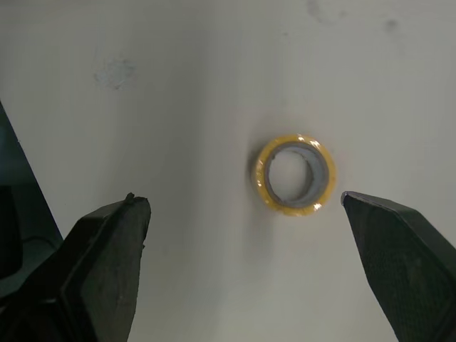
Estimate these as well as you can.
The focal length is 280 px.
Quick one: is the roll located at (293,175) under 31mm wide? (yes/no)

no

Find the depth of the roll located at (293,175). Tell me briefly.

Roughly 158mm.

